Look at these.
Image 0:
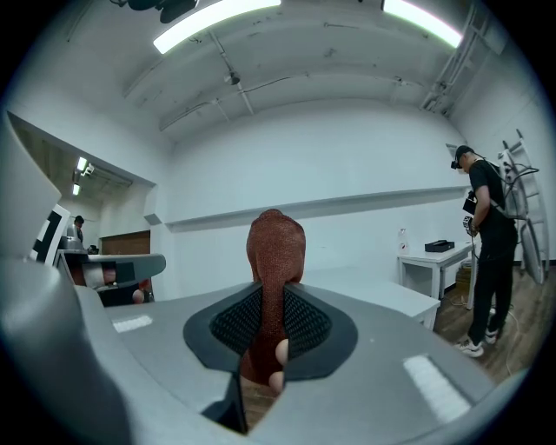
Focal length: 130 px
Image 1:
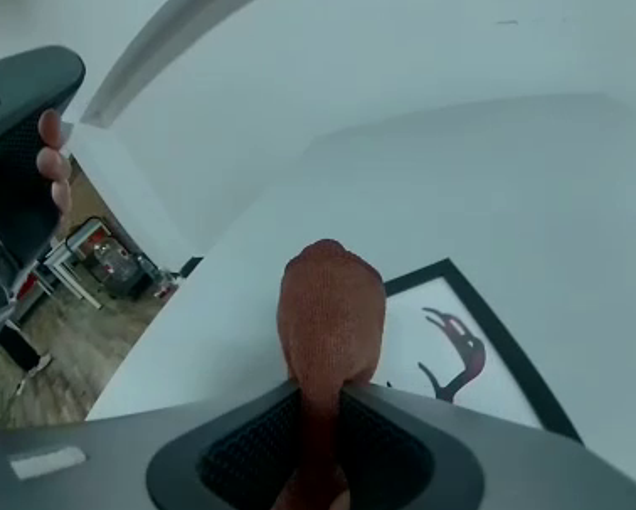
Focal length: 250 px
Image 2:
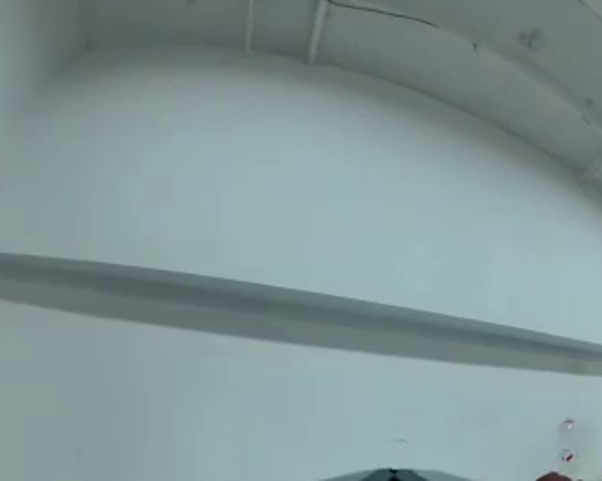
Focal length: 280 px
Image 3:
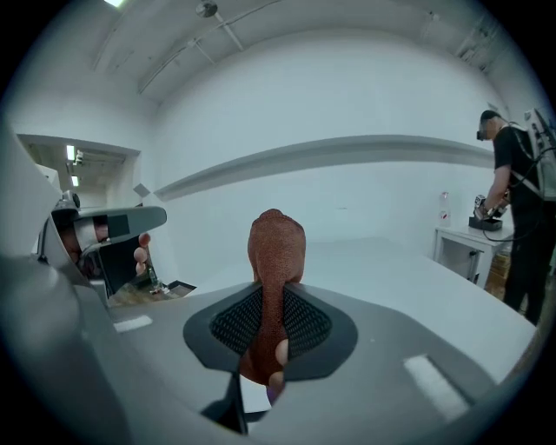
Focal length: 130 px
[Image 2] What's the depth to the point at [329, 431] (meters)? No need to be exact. 0.8
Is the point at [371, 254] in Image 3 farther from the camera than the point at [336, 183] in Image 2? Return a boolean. false
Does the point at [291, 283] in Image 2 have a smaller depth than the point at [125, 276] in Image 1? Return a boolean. true
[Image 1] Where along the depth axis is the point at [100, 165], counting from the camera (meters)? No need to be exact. 1.3
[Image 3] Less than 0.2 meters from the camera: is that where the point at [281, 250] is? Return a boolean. true
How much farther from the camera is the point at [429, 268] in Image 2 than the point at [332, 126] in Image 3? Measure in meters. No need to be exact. 0.3
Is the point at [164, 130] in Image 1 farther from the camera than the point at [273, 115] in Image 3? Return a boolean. true
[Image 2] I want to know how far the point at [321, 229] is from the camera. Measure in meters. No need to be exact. 1.1
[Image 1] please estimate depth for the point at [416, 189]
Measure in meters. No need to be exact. 0.4
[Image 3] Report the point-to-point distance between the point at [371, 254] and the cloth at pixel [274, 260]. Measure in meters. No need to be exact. 0.7
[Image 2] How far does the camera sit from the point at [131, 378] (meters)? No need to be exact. 0.9
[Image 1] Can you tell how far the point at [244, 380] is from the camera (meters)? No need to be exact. 0.2
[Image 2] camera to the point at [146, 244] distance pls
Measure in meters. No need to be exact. 1.0
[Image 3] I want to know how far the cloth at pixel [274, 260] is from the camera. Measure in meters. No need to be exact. 0.1
